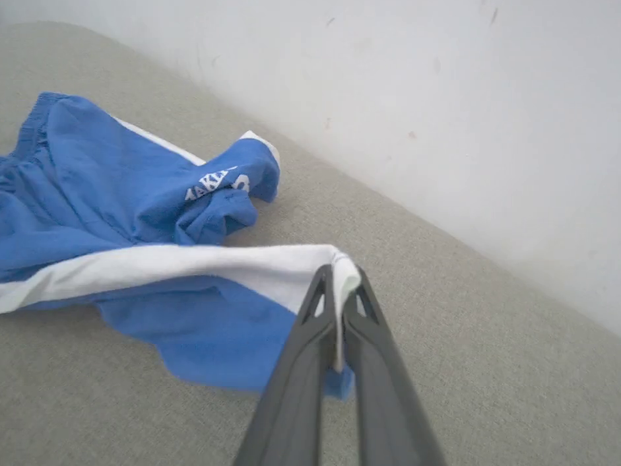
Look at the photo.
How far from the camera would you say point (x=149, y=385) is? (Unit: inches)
8.0

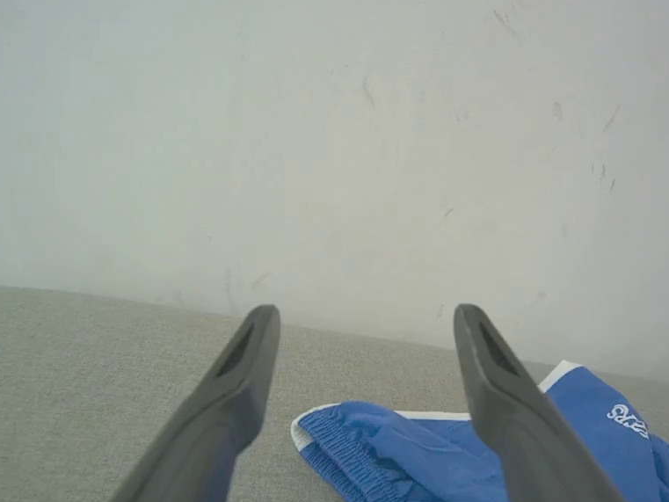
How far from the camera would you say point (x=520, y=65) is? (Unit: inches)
17.4

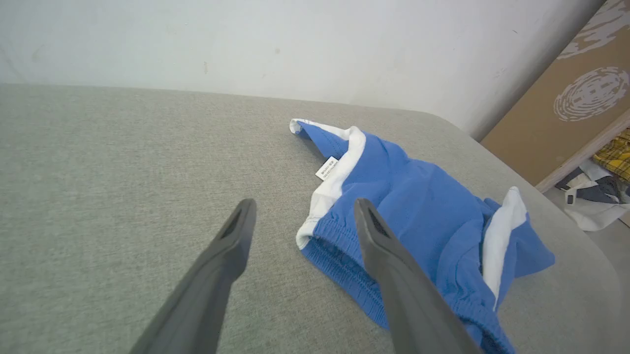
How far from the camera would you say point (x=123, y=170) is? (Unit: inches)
7.6

